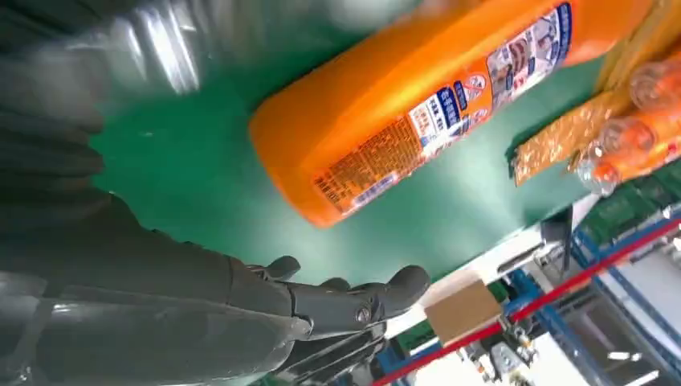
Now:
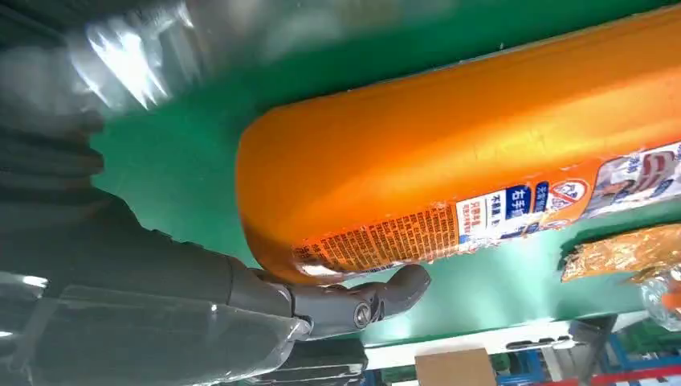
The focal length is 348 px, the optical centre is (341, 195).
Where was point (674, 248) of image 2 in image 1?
[585, 128]
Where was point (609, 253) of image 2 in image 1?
[541, 148]
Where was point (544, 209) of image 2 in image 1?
[465, 101]
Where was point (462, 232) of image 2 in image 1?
[420, 135]
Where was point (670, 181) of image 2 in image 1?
[533, 59]
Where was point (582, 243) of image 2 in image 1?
[518, 145]
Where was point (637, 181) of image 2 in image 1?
[513, 64]
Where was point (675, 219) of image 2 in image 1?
[575, 104]
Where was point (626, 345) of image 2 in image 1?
[593, 237]
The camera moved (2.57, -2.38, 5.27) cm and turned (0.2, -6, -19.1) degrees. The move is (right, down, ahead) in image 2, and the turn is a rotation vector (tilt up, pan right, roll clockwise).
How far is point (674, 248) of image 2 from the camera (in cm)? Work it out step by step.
Same point in image 1: (585, 128)
Lens distortion: small
With the camera's turn undone = (585, 128) rotated by (-0.2, 6, 19.1) degrees = (653, 221)
Disparity in y = 221 − 248 = -27 px
Pixels from centre = 221 − 195 = 26 px
Depth = (focal length × move down − pixels from centre × move ahead) / disparity = (348 × (-2.38) − 26 × 5.27) / (-27) = (-828.24 − 137.02) / (-27) = -965.26 / (-27) = 35.8 cm
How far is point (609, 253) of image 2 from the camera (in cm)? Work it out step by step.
Same point in image 1: (541, 148)
Lens distortion: small
With the camera's turn undone = (541, 148) rotated by (-0.2, 6, 19.1) degrees = (597, 225)
Disparity in y = 225 − 253 = -28 px
Pixels from centre = 225 − 195 = 30 px
Depth = (focal length × move down − pixels from centre × move ahead) / disparity = (348 × (-2.38) − 30 × 5.27) / (-28) = (-828.24 − 158.1) / (-28) = -986.34 / (-28) = 35.2 cm
